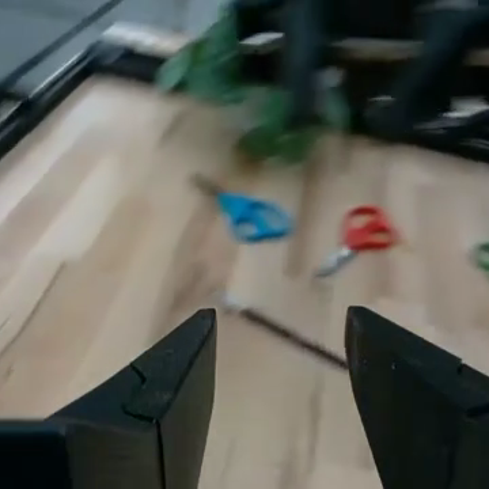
### Depth to the green plant at (201, 74), please. Answer in cm. Format: JSON
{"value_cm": 48.1}

### Sideways adjustment for the green plant at (201, 74)? Answer in cm. Format: JSON Positive means left.
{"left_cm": 5.7}

### To get the green plant at (201, 74) straight ahead of the gripper, up or down in its camera view? Format: JSON
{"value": "up"}

